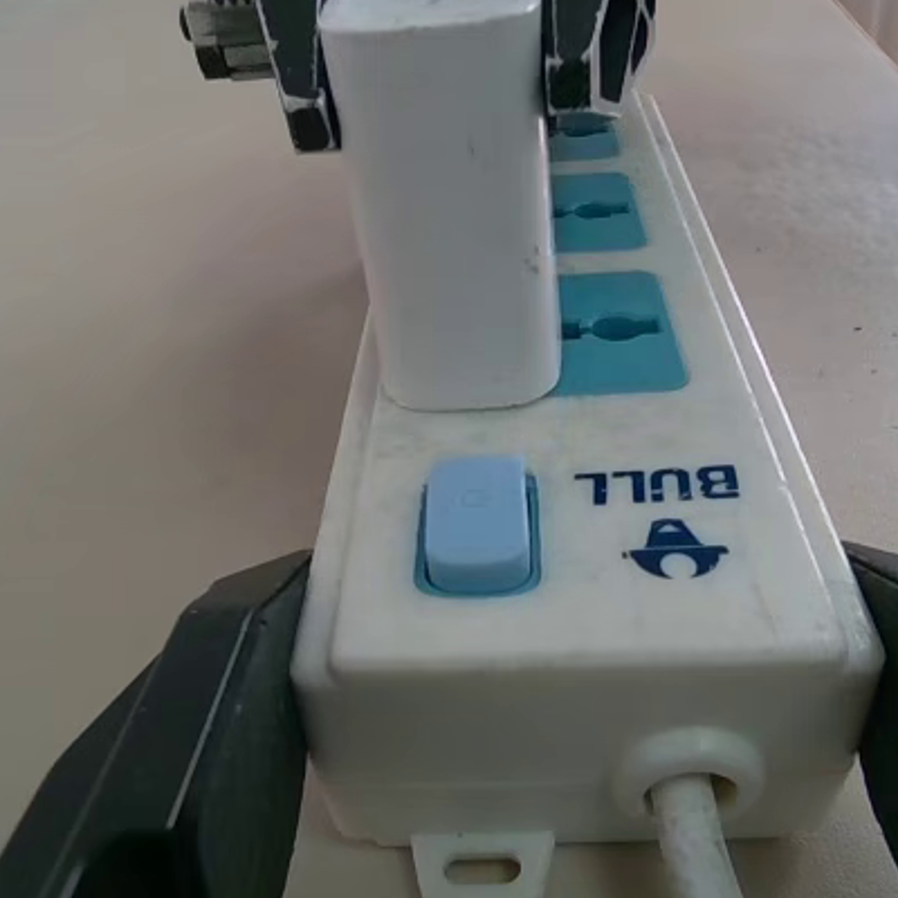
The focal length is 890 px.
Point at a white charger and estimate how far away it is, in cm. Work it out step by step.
Location: (443, 180)
Endpoints: (351, 193), (548, 182)
Span in the image = sqrt((548 - 351)**2 + (193 - 182)**2) = 197 px
Actual span ~ 2.2 cm
Depth = focal length * actual span / span in the image = 890 * 2.2 / 197 = 9.9 cm
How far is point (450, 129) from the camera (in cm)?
9.0
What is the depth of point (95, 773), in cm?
6.4
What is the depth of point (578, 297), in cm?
13.4
